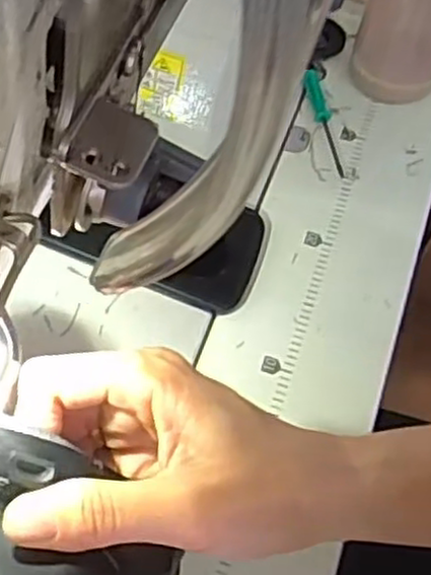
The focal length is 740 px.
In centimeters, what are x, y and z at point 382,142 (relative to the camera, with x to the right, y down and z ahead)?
(12.6, -10.9, 55.7)

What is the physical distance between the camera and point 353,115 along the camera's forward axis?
1.865 feet

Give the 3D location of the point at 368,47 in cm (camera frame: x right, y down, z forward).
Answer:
(12.0, -18.7, 57.4)

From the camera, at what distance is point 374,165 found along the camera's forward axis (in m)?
0.550

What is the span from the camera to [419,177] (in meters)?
0.542

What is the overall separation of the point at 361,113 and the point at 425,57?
0.202 feet

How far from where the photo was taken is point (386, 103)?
570 millimetres

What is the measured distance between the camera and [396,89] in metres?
0.564

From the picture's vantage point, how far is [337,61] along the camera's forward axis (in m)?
0.591

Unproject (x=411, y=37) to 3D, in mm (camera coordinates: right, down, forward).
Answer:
(149, -190, 561)

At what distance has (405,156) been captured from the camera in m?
0.550

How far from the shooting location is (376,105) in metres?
0.571

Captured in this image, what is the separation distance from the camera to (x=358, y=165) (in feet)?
1.807

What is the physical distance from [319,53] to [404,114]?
8.7 cm
